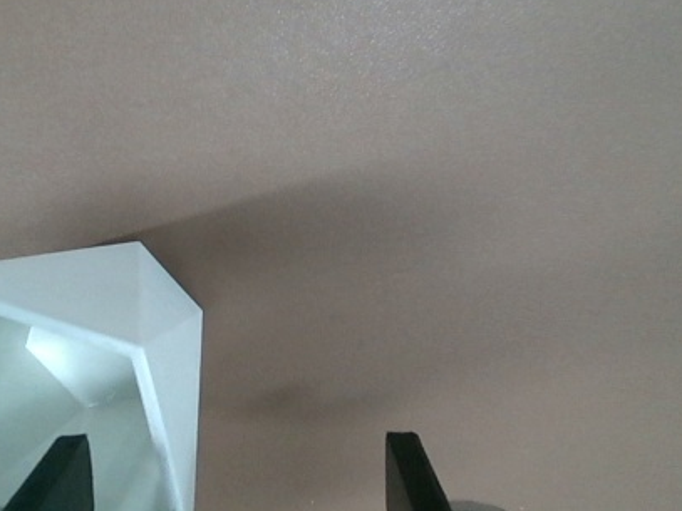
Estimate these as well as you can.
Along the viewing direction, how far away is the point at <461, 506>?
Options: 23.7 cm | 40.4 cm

23.7 cm

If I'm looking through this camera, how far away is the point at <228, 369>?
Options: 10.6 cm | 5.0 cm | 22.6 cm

22.6 cm

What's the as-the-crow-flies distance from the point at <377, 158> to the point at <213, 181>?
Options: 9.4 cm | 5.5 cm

5.5 cm

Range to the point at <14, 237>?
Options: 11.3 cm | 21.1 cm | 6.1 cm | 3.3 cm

21.1 cm

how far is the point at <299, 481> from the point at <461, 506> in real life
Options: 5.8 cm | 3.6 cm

5.8 cm

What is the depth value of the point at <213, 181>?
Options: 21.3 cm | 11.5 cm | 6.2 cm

21.3 cm

